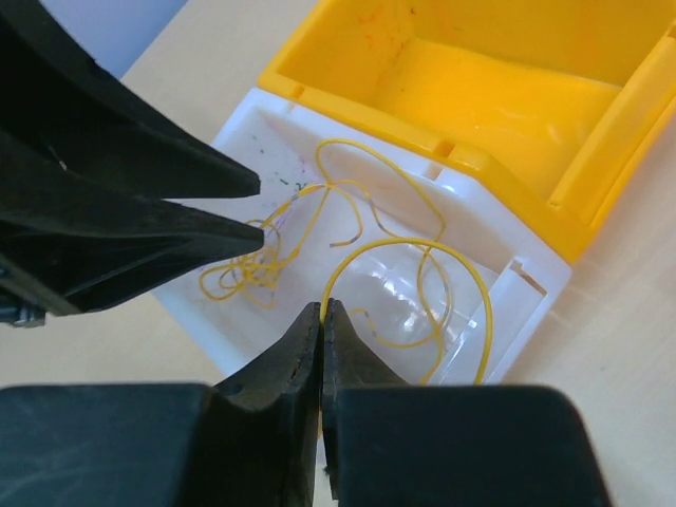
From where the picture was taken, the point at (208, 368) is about 27.4 centimeters away.
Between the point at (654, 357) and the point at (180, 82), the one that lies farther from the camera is the point at (180, 82).
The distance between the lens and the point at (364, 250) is 24.3 centimeters.
